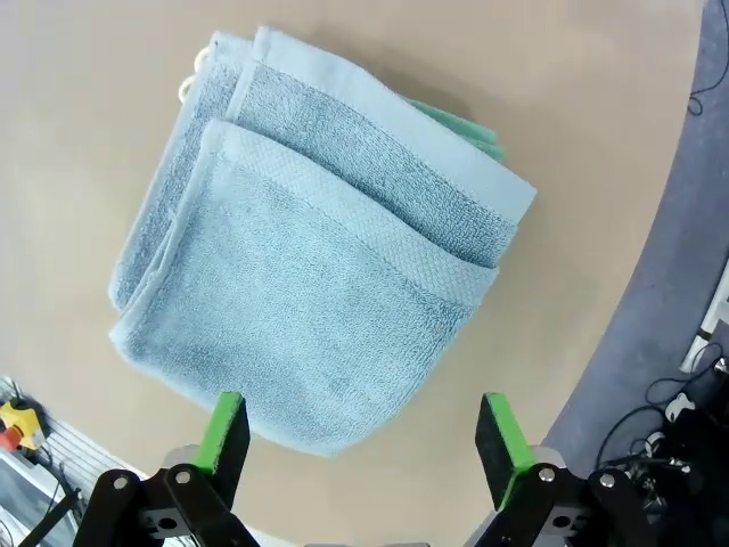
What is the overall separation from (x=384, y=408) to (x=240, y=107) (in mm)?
173

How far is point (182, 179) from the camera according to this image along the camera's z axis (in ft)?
0.666

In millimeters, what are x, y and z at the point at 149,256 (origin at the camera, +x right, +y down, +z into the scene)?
(-125, -15, 215)

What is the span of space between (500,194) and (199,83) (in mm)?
165

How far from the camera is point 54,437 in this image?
0.590 metres

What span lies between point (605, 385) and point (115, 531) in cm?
142.4

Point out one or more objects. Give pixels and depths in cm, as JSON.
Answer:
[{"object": "mint green towel", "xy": [460, 127], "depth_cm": 18.7}, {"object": "pale blue-grey towel", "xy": [319, 285], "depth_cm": 20.3}]

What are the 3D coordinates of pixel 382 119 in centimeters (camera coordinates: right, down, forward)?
(0.7, -7.5, 17.8)

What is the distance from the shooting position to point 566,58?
18.5cm

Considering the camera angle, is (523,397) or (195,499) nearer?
(195,499)

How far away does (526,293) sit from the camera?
0.749ft

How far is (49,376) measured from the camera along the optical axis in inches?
13.04

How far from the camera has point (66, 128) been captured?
24.6 centimetres

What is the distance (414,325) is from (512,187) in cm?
7.8

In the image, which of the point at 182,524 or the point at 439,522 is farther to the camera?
the point at 439,522

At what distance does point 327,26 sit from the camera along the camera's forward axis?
0.201 meters

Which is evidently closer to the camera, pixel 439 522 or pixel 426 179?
pixel 426 179

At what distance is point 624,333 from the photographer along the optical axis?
1111mm
